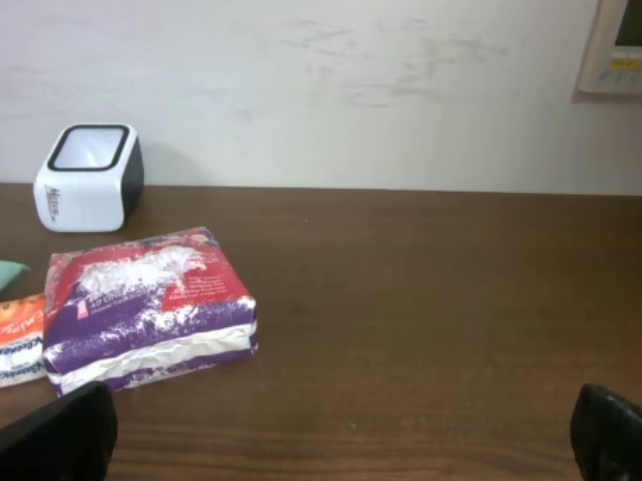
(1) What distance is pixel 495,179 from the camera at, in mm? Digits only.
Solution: 606
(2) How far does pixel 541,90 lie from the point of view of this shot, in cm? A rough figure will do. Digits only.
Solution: 54
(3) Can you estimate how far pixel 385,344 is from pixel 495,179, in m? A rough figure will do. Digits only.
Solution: 0.35
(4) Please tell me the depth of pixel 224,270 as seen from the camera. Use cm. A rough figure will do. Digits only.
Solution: 34
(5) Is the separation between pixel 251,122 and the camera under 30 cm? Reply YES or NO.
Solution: NO
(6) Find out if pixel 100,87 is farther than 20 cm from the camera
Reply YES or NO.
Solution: YES
